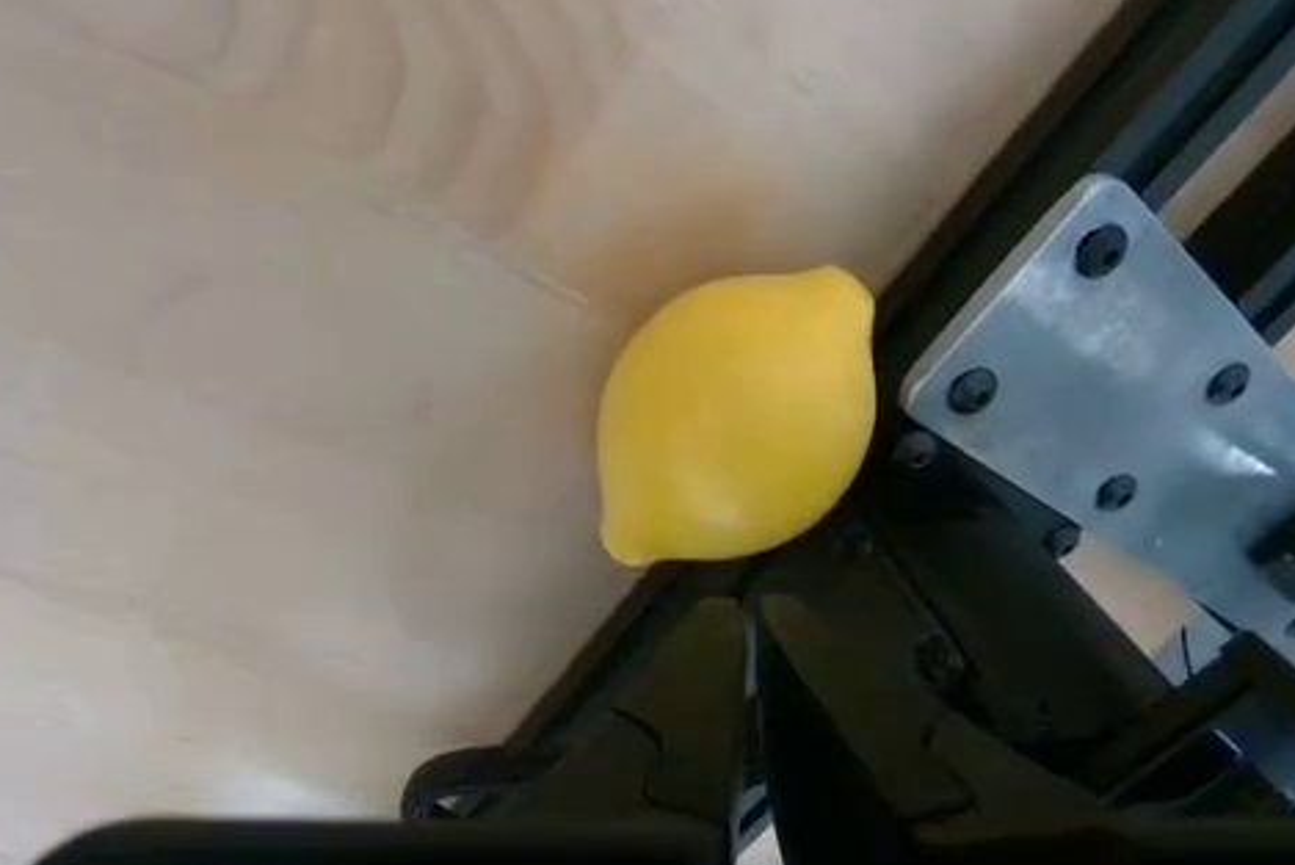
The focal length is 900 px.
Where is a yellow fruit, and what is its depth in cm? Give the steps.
Position in the image: (738, 407)
Opposite edges: (730, 281), (743, 554)
Size in the image = √((743 - 730)² + (554 - 281)²) = 273 px
True size ≈ 4.8 cm
Depth = focal length × true size / size in the image = 900 × 4.8 / 273 = 15.8 cm
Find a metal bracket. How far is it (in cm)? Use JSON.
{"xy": [1100, 379], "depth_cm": 16.7}
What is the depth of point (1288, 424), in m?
0.19
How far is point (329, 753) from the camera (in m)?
0.21
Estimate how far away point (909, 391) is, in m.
0.15
